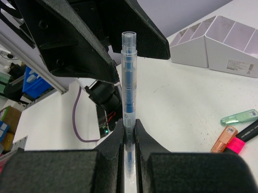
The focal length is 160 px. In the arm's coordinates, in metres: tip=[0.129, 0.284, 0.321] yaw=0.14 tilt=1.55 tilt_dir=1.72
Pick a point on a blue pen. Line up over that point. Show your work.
Blue pen: pixel (127, 80)
Spot straight below the gripper: (130, 118)
Error right in the picture ~ 0.026 m
Error up in the picture ~ -0.014 m, ignoring height (the point only appears above the landing spot because of the viewpoint)
Picture right, in the arm's axes = (cos(yaw), sin(yaw)) = (cos(0.14), sin(0.14)) = (0.990, 0.140)
Picture up, in the arm's axes = (-sin(yaw), cos(yaw)) = (-0.140, 0.990)
Move = error right * picture right + error up * picture up = 0.026 * (0.990, 0.140) + (-0.014) * (-0.140, 0.990) = (0.028, -0.010) m
New position = tip + move = (0.129, 0.284) + (0.028, -0.010) = (0.157, 0.274) m
Distance to move = sqrt(0.028**2 + (-0.010)**2) = 0.030 m
Lined up before the move (within 0.02 m)? 0.030 >= 0.02, so no
